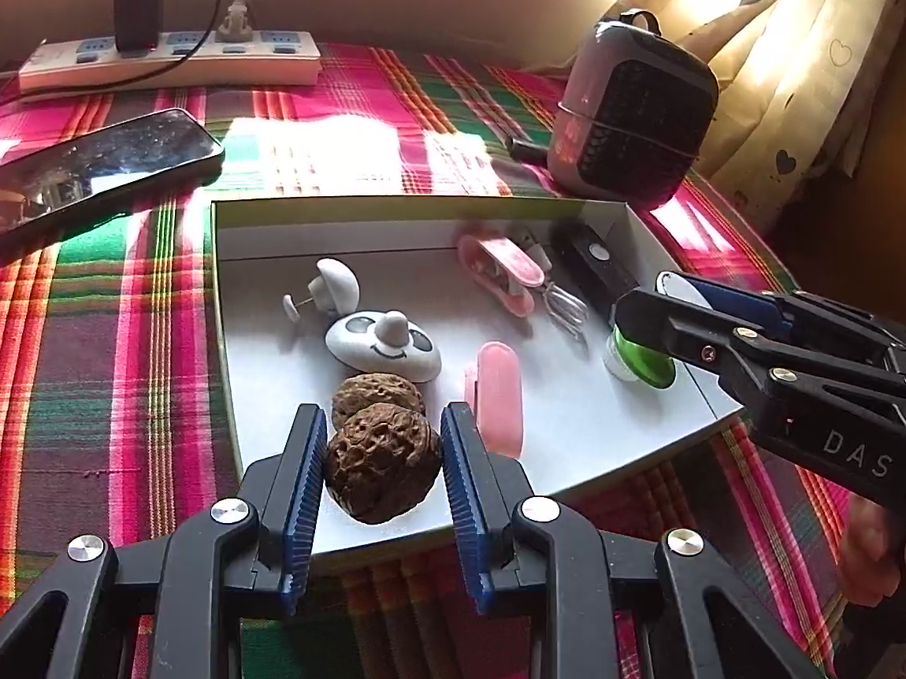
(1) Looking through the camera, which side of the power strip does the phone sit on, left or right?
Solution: Left.
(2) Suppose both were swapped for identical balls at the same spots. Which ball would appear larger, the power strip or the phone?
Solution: The phone.
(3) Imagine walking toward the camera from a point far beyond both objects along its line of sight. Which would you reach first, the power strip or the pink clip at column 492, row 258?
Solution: The power strip.
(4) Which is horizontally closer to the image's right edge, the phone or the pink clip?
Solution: The pink clip.
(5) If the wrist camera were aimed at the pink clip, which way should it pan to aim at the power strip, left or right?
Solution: Left.
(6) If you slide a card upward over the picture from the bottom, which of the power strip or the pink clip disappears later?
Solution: The power strip.
